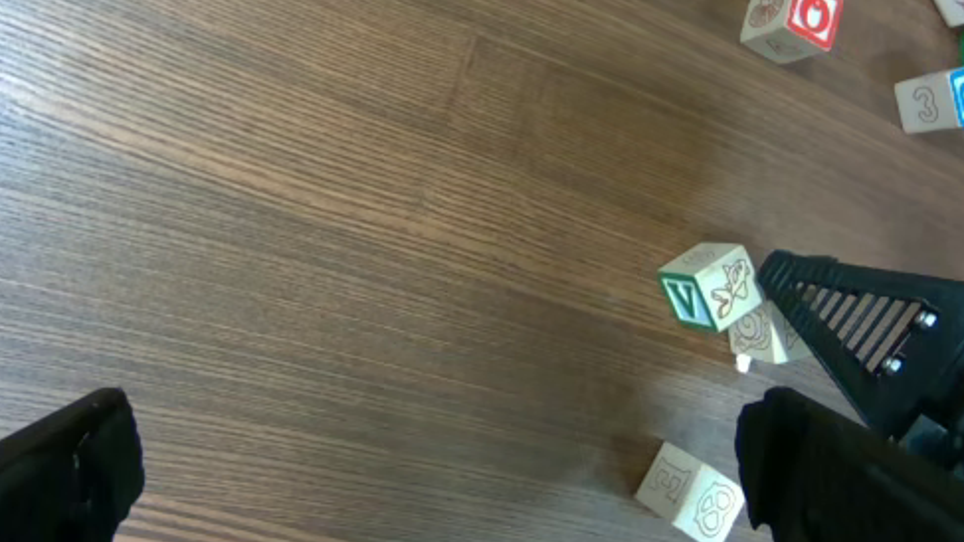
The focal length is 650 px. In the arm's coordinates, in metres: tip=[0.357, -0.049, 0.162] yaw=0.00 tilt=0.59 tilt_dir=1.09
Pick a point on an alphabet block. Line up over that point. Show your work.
Alphabet block: at (715, 289)
Where the gripper would land: (317, 302)
Gap right in the picture ≈ 0.170 m
Gap up in the picture ≈ 0.004 m
Picture right, in the arm's axes = (cos(yaw), sin(yaw)) = (cos(0.00), sin(0.00)) = (1.000, 0.000)
Picture up, in the arm's axes = (-sin(yaw), cos(yaw)) = (0.000, 1.000)
Move = gap right * picture right + gap up * picture up = 0.170 * (1.000, 0.000) + 0.004 * (0.000, 1.000) = (0.170, 0.004) m
New position = tip + move = (0.357, -0.049) + (0.170, 0.004) = (0.527, -0.045) m
Distance to move = sqrt(0.170^2 + 0.004^2) = 0.170 m
Lined up before the move (within 0.02 m)? 0.170 >= 0.02, so no
